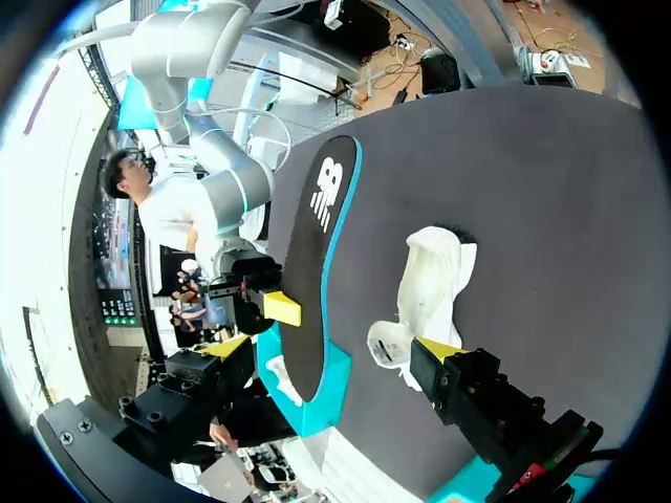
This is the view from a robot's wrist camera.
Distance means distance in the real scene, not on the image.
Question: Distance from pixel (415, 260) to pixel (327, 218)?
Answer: Roughly 8.0 in.

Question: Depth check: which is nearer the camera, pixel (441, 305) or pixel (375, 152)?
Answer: Pixel (441, 305).

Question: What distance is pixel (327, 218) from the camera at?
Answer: Roughly 6.4 in.

